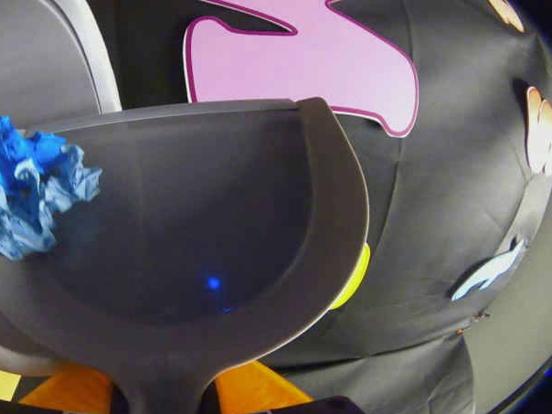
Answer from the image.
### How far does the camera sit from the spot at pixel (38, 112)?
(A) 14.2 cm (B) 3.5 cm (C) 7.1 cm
(A)

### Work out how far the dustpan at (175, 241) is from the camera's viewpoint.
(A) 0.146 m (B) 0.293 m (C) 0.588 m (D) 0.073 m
(A)

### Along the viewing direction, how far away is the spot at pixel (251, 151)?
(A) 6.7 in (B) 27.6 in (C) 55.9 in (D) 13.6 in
(A)

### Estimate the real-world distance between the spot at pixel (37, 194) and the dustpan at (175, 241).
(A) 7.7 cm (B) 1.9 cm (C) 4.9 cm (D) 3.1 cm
(A)

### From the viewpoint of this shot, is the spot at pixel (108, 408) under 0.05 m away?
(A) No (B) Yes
(A)

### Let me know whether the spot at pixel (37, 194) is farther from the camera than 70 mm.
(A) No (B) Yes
(B)

